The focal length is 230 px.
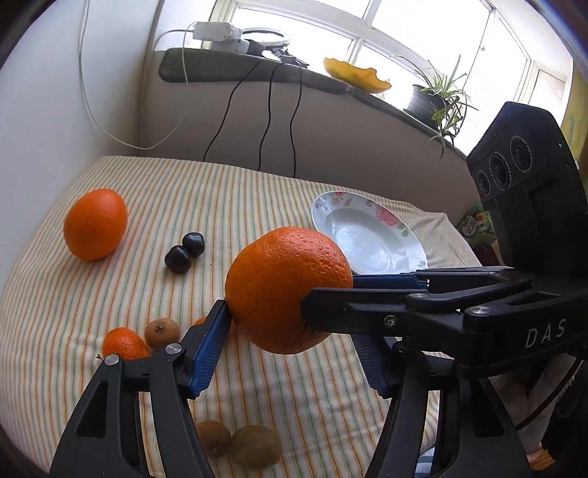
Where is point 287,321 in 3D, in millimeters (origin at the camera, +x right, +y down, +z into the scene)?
(-1, 35, 98)

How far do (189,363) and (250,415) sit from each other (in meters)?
0.098

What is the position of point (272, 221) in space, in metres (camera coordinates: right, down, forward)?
(-0.022, -0.029, 0.288)

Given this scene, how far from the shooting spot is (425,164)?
0.578 m

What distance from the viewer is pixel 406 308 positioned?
6.5 centimetres

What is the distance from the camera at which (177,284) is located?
0.187m

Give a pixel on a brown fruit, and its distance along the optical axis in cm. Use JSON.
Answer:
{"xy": [161, 332], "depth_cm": 13.2}

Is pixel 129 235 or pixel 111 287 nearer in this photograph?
pixel 111 287

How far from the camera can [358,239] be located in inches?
12.17

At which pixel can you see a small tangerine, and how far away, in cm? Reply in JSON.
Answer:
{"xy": [122, 343], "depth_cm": 10.5}

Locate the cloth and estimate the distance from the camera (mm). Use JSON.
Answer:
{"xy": [312, 396], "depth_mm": 148}

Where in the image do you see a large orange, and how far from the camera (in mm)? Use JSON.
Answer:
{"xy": [289, 289], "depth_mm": 96}

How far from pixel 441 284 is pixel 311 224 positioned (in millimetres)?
214

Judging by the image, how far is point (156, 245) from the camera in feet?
0.676

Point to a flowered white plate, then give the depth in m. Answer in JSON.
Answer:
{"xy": [386, 253], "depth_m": 0.307}

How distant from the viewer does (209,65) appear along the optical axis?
0.341 meters

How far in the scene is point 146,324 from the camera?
148 millimetres

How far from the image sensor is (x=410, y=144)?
52.7cm

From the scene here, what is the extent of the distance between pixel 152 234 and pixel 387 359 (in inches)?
9.45

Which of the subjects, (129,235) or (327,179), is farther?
(327,179)

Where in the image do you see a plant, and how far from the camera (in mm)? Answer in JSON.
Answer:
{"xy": [439, 92], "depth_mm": 431}

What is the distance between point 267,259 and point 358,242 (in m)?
0.229

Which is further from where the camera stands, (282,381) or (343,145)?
(343,145)
